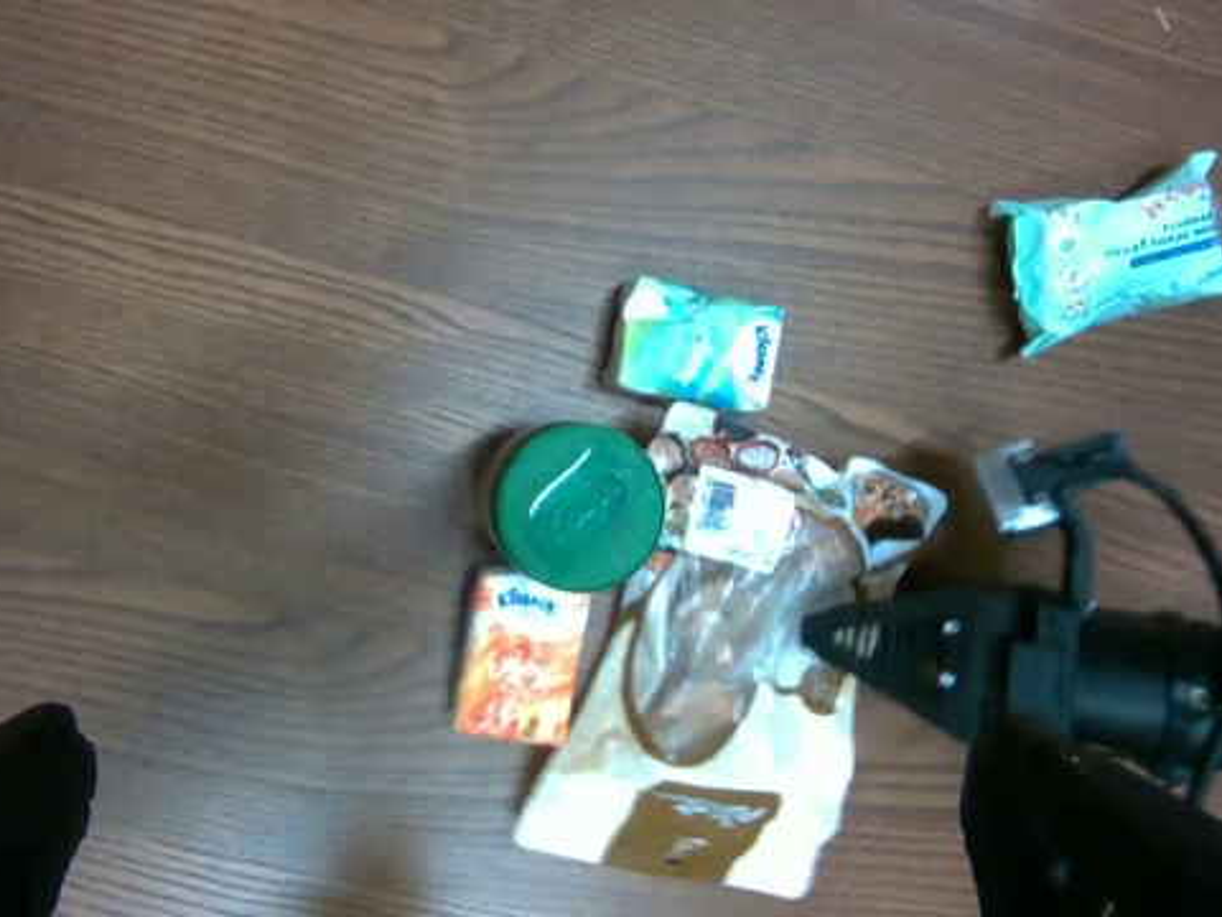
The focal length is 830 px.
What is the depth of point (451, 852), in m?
0.396
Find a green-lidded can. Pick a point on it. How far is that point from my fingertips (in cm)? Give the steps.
Where the fingertips would meet: at (483, 753), depth ≈ 9.5 cm
Green-lidded can: at (571, 482), depth ≈ 31.1 cm
Forward = object depth - fingertip depth = 31.1 - 9.5 = 21.6 cm
Right of the fingertips ≈ 3.1 cm
Down from the fingertips ≈ -2.6 cm
Straight-line distance = √(forward² + right² + down²) = √(21.6² + 3.1² + (-2.6)²) = 22.0 cm
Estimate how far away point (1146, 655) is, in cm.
30.9
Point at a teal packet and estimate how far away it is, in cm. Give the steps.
Pixel: (1113, 258)
Opposite edges: (1014, 279), (1221, 228)
Size in pixels = √((1221 - 1014)² + (279 - 228)²) = 213 px
Physical size ≈ 9.5 cm
Depth = focal length × physical size / size in pixels = 830 × 9.5 / 213 = 37.0 cm
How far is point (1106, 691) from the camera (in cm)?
30.9
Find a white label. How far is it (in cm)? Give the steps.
Pixel: (739, 526)
Opposite edges: (729, 560), (751, 479)
Size in pixels = √((751 - 729)² + (560 - 479)²) = 84 px
Physical size ≈ 3.9 cm
Depth = focal length × physical size / size in pixels = 830 × 3.9 / 84 = 38.5 cm
